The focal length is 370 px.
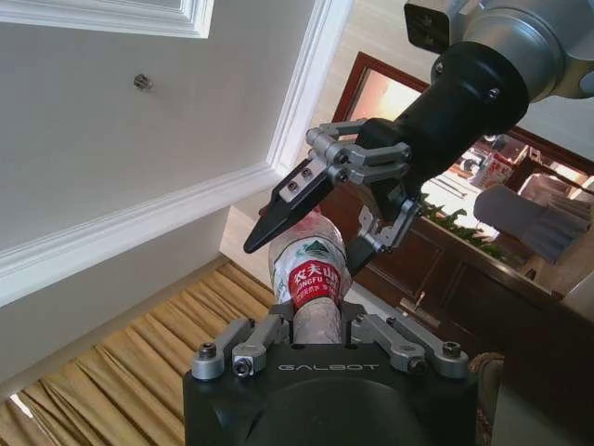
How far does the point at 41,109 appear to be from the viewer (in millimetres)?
1377

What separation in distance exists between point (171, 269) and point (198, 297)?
565 millimetres

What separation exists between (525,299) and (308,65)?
2155 millimetres

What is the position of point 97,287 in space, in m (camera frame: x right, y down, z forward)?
(-1.029, 0.304, 1.860)

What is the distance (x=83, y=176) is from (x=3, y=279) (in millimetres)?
546

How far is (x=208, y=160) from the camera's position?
2.42 meters

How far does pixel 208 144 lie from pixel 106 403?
163.7 cm

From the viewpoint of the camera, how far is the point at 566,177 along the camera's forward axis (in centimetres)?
200.3

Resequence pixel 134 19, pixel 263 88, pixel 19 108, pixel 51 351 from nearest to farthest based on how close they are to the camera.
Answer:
pixel 19 108 < pixel 134 19 < pixel 51 351 < pixel 263 88

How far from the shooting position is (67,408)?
6.447 ft

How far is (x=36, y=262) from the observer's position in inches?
64.31

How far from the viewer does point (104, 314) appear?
6.723 ft

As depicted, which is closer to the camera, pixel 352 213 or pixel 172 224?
pixel 172 224

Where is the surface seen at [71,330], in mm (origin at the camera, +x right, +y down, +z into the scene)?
(-1189, 532, 1892)

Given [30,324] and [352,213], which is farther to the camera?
[352,213]

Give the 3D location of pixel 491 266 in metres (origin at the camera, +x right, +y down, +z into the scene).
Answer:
(1.275, 0.251, 2.408)

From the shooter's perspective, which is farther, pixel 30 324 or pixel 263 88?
pixel 263 88

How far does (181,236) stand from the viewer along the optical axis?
223.0cm

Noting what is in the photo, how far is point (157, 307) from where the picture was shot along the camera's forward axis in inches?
105.02

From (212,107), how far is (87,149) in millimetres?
776

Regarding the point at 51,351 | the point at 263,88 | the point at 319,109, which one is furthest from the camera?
the point at 319,109

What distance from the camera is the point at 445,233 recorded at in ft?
8.27

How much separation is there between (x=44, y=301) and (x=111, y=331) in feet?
2.76
